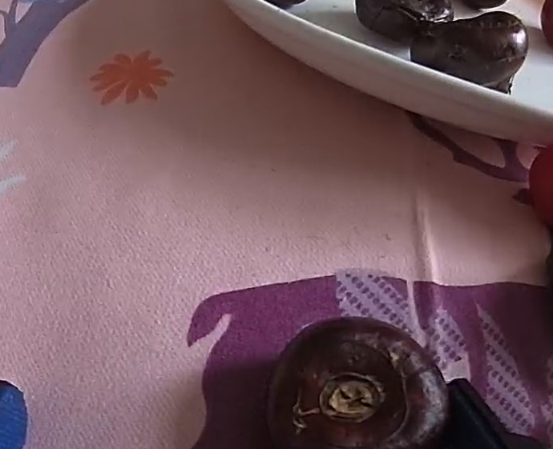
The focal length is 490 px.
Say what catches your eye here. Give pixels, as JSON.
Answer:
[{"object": "dark water chestnut", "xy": [356, 417]}]

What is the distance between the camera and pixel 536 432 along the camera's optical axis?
4.30 inches

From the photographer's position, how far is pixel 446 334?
127mm

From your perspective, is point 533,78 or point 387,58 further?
point 533,78

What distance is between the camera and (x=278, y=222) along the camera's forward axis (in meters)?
0.145

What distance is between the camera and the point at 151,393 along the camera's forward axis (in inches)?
4.35

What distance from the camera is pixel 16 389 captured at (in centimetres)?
9.9

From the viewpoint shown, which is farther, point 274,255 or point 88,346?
point 274,255

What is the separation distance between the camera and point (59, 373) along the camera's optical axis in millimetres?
111

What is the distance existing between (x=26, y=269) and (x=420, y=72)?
0.416ft

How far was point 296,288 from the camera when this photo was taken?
5.21 inches

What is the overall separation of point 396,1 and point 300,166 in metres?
0.087

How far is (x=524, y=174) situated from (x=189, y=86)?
13.1 centimetres

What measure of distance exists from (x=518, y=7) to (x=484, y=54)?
0.148 metres

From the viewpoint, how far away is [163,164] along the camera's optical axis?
0.156 metres

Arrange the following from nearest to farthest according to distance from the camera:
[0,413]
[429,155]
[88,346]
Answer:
[0,413], [88,346], [429,155]

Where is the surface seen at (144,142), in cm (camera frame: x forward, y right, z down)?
(16.2, -4.4, -2.8)

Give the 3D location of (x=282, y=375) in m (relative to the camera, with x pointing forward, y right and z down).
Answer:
(0.100, 0.002, 0.032)
